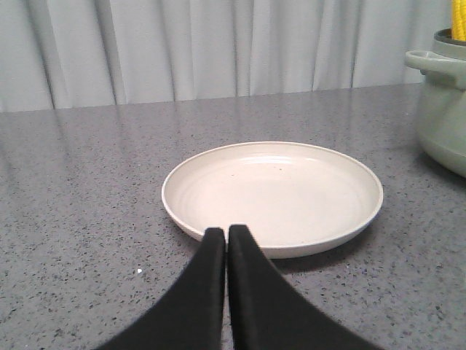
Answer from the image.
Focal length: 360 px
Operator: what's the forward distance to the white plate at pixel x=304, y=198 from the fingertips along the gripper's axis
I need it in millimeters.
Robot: 205 millimeters
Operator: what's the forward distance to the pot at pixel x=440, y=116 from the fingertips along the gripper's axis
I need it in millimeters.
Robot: 240 millimeters
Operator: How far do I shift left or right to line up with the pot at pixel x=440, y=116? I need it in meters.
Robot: right by 0.215 meters
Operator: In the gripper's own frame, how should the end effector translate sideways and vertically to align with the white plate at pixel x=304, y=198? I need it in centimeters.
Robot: right by 8.1 centimeters, then down by 8.9 centimeters
